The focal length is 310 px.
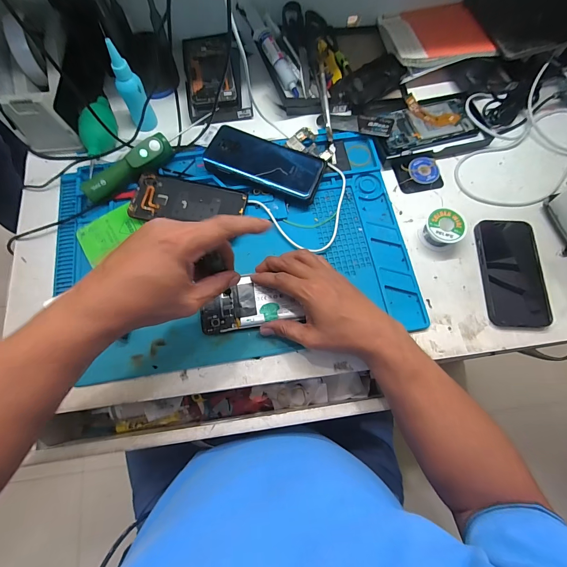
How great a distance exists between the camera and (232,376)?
1.234ft

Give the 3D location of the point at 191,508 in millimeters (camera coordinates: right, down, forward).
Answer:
(-87, 212, 278)

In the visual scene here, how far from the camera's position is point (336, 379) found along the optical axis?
0.443 m

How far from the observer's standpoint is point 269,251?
43.1cm

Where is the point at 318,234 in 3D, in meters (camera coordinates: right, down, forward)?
(0.049, -0.069, 0.439)

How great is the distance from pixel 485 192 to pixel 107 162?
57.3 cm

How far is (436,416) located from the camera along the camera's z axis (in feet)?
1.074

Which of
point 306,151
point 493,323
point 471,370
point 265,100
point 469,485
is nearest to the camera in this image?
point 469,485

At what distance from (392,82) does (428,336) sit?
42.6 cm

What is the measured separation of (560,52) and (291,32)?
1.498 feet

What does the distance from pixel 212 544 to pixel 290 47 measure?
2.097ft

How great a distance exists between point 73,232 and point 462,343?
548mm

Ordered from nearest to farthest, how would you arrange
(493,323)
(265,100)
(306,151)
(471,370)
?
1. (493,323)
2. (306,151)
3. (265,100)
4. (471,370)

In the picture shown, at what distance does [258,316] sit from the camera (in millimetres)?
388

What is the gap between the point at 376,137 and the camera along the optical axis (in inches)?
18.87

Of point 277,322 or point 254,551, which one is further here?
point 277,322

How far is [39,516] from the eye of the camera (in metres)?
0.863

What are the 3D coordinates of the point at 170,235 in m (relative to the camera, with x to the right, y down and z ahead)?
(-0.092, -0.039, 0.248)

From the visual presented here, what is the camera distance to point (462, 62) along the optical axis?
20.54 inches

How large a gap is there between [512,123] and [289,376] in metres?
0.547

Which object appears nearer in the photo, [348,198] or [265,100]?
[348,198]

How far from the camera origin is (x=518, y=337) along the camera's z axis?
0.398 m

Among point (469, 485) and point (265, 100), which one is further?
point (265, 100)
